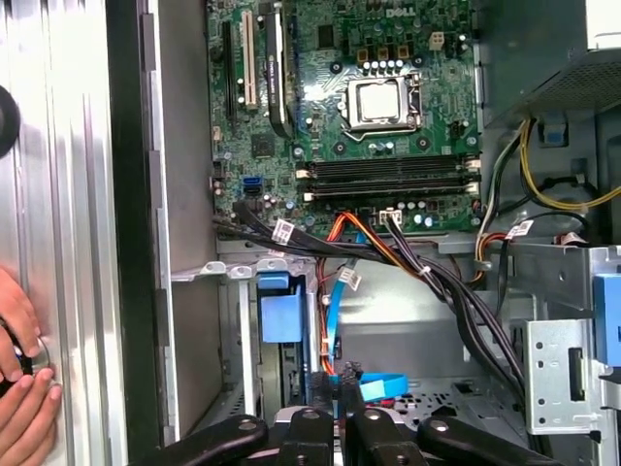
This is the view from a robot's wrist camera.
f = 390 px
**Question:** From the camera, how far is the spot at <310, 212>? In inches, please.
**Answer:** 13.9 inches

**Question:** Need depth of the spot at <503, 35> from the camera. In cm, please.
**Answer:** 30.4 centimetres

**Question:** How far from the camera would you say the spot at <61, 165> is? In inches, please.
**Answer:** 15.4 inches

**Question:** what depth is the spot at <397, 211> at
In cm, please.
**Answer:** 32.7 centimetres

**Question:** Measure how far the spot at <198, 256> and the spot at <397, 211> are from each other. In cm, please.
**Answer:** 17.0 centimetres

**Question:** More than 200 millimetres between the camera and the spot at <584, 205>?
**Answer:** yes

